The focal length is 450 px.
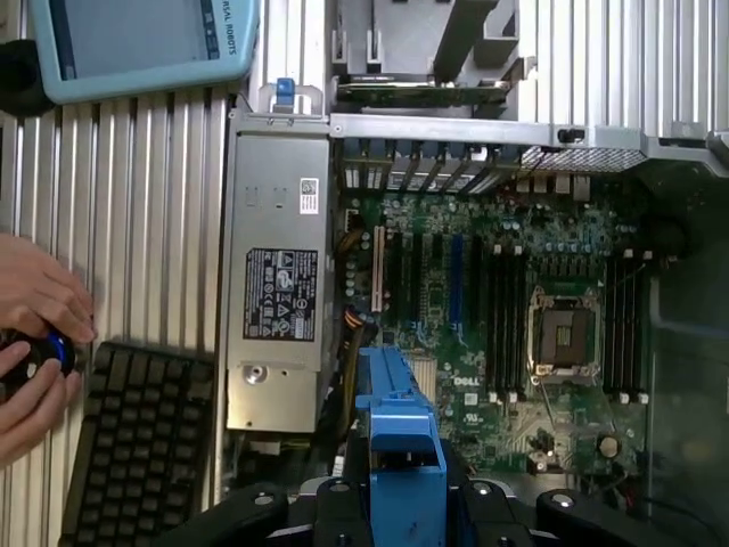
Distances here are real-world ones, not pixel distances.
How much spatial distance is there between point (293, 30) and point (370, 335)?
1.121 ft

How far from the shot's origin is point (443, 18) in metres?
0.481

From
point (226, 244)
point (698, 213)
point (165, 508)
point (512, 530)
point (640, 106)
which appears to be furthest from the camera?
point (640, 106)

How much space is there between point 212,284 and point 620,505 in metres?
0.497

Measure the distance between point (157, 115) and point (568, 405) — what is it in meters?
0.540

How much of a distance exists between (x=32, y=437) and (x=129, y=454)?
0.088m

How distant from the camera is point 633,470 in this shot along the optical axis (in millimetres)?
469

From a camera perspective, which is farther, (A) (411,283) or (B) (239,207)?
(A) (411,283)

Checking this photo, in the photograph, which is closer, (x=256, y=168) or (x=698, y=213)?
(x=256, y=168)

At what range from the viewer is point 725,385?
1.248 ft

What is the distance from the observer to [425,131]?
0.317 meters

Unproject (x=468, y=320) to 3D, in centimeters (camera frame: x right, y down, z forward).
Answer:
(10.9, 4.4, 46.8)

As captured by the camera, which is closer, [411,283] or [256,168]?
[256,168]

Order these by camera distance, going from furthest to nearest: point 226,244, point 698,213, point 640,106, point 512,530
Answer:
1. point 640,106
2. point 698,213
3. point 226,244
4. point 512,530

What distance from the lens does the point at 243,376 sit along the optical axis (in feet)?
1.042

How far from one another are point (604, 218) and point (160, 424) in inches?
19.93

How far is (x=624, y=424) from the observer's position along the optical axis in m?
0.470

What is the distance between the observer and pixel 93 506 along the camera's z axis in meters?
0.450

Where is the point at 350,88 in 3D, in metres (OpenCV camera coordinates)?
(-0.012, -0.176, 0.412)

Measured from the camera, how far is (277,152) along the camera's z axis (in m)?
0.318

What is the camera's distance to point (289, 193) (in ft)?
1.047

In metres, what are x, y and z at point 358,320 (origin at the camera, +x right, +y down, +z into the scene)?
(-0.005, 0.040, 0.430)

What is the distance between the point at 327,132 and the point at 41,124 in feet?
1.253
